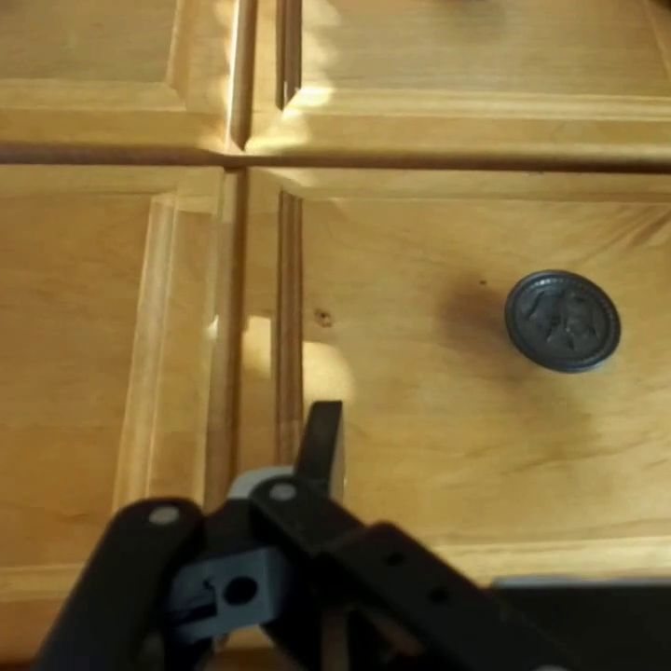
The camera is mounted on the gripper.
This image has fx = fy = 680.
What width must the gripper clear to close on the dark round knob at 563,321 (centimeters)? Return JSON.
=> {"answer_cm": 3.1}
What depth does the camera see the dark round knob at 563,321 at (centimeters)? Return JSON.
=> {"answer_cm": 18.0}
